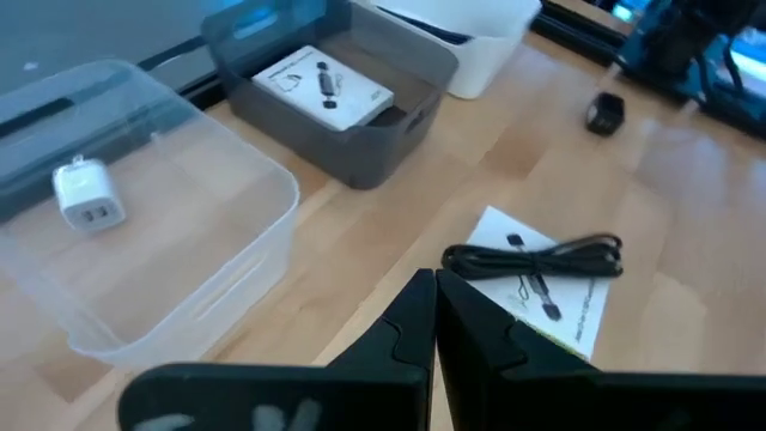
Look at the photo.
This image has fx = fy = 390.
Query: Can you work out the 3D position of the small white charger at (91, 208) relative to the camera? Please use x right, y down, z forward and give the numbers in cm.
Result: -20.4, -0.8, 26.5
